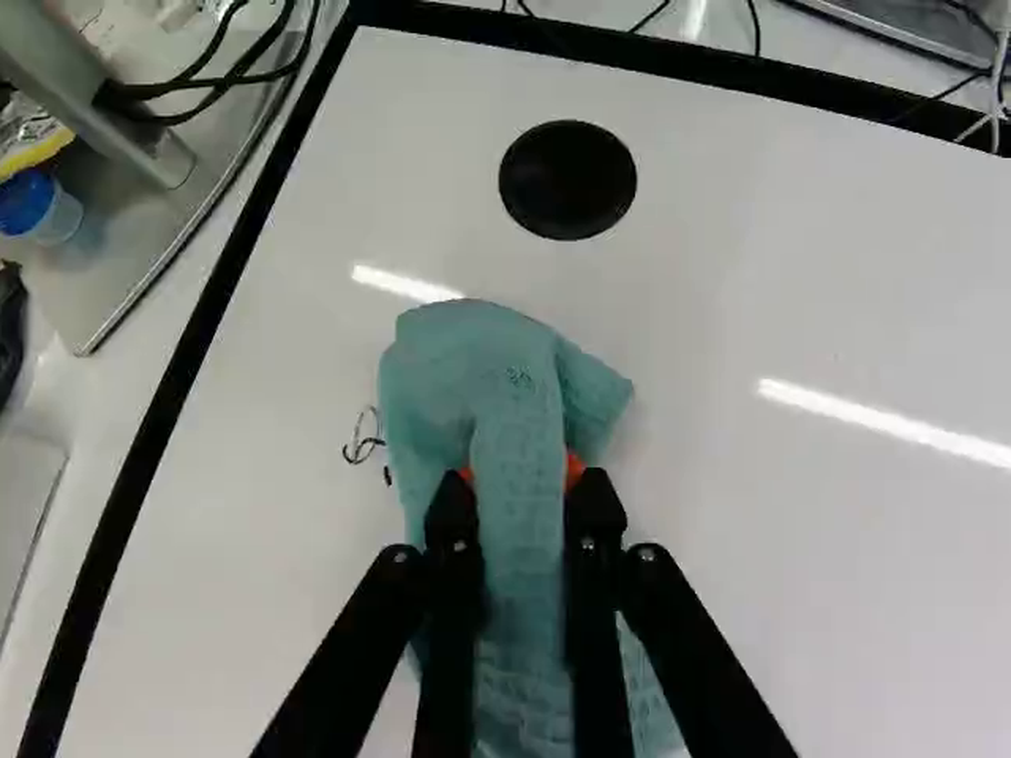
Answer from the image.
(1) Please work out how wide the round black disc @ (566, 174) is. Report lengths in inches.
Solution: About 3.5 inches
